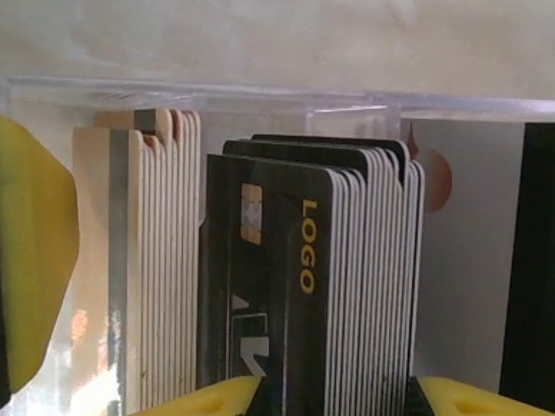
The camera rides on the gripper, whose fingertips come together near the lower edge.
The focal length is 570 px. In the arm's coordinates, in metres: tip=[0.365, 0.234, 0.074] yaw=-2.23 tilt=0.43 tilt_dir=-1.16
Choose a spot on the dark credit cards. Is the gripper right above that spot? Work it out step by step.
Dark credit cards: at (309, 316)
Spot straight below the gripper: (341, 404)
Offset right in the picture ≈ -0.006 m
Offset up in the picture ≈ 0.017 m
Picture right, in the arm's axes = (cos(yaw), sin(yaw)) = (cos(-2.23), sin(-2.23)) = (-0.612, -0.790)
Picture up, in the arm's axes = (-sin(yaw), cos(yaw)) = (0.790, -0.612)
Move = offset right × picture right + offset up × picture up = -0.006 × (-0.612, -0.790) + 0.017 × (0.790, -0.612) = (0.017, -0.006) m
New position = tip + move = (0.365, 0.234) + (0.017, -0.006) = (0.382, 0.228) m
Length of the move = √(0.017² + (-0.006)²) = 0.018 m
Lined up (within 0.02 m)? 0.018 < 0.02, so yes
